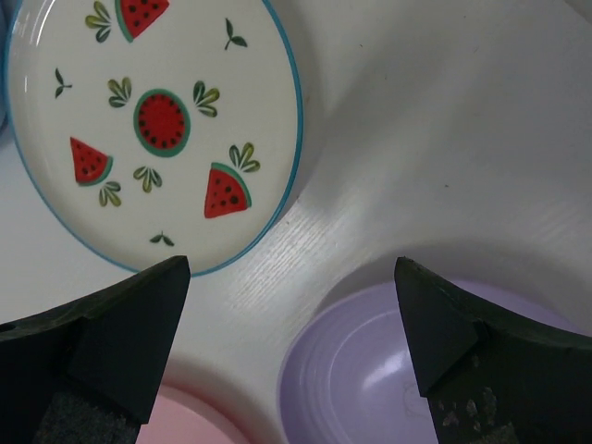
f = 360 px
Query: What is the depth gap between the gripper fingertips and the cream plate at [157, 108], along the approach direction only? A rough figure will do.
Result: 0.12 metres
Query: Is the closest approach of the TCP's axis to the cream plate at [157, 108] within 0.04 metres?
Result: No
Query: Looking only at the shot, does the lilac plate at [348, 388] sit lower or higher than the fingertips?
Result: Lower
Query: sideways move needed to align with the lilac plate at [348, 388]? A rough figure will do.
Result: Right 0.04 metres
